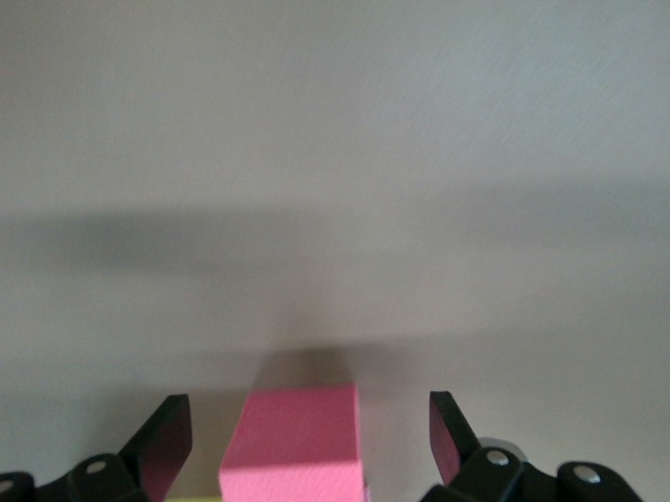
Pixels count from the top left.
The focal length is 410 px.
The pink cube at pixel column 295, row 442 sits 17cm from the camera.
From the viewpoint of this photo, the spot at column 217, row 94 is 19cm away.
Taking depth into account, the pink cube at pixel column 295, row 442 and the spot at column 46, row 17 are 21cm apart.
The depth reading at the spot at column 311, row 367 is 22cm.
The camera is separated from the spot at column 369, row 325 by 21cm.
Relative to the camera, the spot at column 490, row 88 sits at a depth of 18cm.
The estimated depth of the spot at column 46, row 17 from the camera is 18cm.
